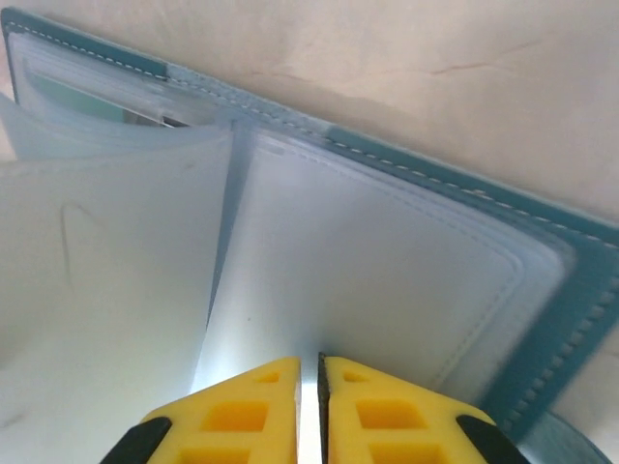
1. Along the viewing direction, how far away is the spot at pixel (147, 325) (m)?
Roughly 0.103 metres.
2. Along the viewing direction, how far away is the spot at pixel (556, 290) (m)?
Roughly 0.069 metres.
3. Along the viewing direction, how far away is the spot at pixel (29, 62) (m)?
Roughly 0.107 metres.
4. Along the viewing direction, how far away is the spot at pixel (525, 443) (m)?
Roughly 0.081 metres.
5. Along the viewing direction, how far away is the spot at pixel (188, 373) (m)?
Roughly 0.115 metres.
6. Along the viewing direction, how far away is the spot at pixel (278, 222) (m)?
Roughly 0.088 metres.
